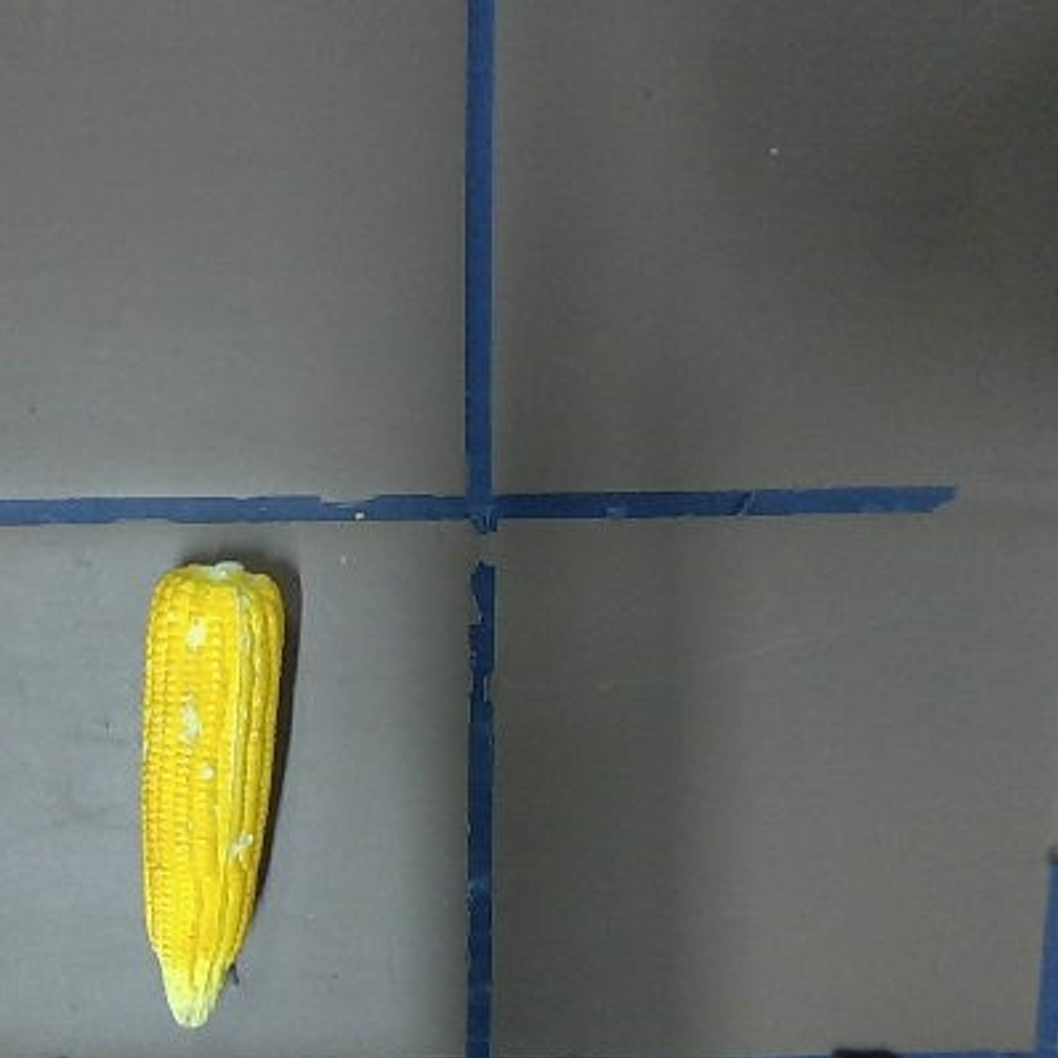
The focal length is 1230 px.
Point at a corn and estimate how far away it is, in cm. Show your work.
Position in the image: (216, 618)
Opposite edges: (198, 1025), (218, 565)
Span in pixels = √((218 − 198)² + (1025 − 565)²) = 460 px
Real span ≈ 18.3 cm
Depth = focal length × real span ÷ span in pixels = 1230 × 18.3 ÷ 460 = 48.9 cm
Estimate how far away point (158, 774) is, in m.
0.468
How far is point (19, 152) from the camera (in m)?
0.459
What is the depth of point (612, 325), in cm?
47.0
